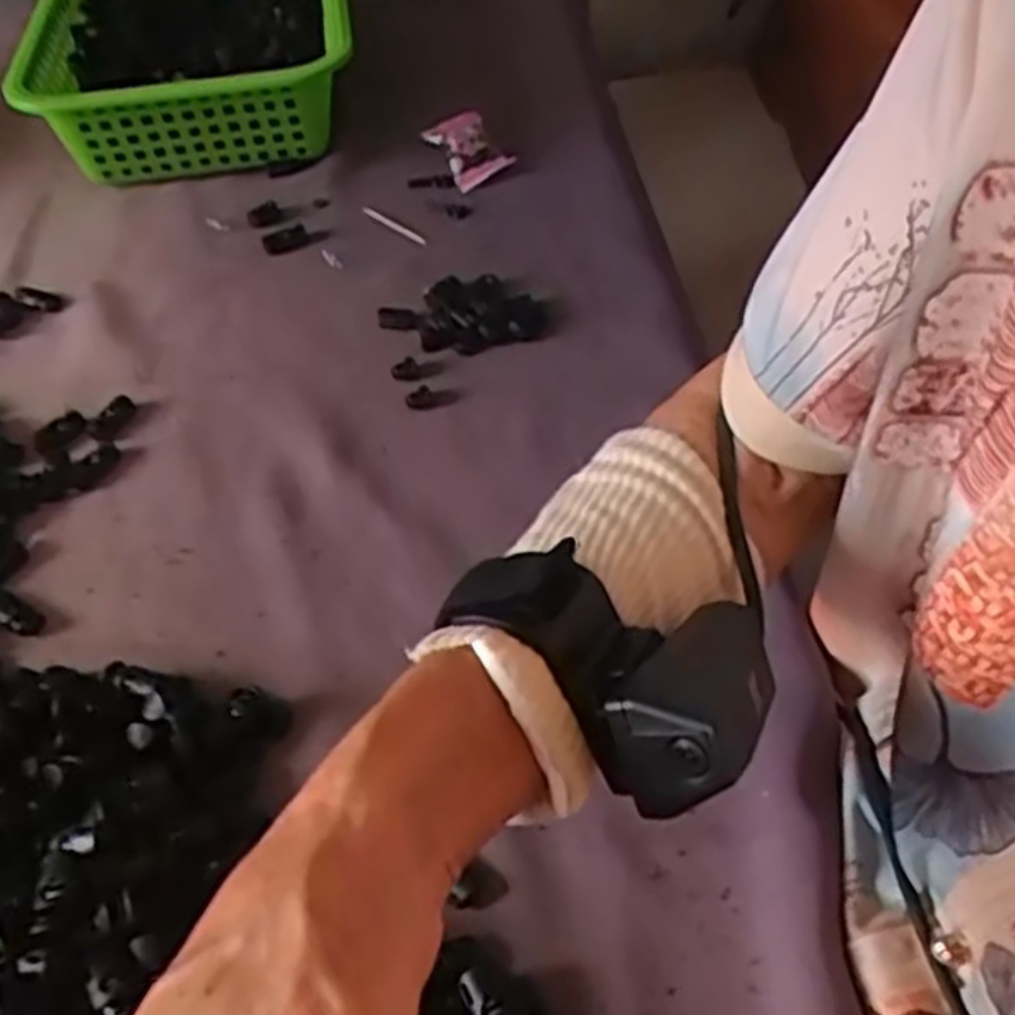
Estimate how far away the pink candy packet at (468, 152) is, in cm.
69.4
